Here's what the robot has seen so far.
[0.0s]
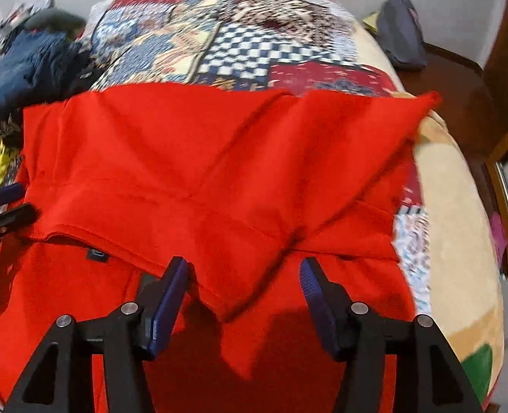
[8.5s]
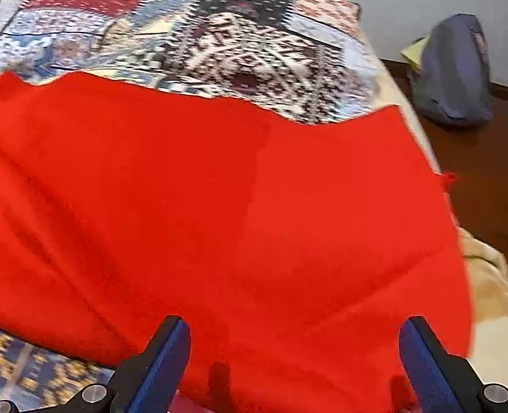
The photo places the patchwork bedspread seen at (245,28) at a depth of 43.0 cm.
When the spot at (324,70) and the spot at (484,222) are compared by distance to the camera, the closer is the spot at (324,70).
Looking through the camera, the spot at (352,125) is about 28.9 cm away.
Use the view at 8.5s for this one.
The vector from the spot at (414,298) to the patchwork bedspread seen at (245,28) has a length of 39.9 cm.
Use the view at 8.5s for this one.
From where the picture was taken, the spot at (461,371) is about 7.3 cm away.
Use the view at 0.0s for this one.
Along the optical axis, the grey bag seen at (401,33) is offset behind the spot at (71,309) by 67.5 cm.
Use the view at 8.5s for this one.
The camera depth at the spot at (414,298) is 17.6 cm.
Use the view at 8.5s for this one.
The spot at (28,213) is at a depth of 18.8 cm.
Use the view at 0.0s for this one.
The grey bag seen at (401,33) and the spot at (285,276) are 136.9 cm apart.
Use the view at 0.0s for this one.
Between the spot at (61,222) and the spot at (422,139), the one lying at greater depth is the spot at (422,139).
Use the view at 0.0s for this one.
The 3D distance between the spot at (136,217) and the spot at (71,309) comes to 7.8 cm.
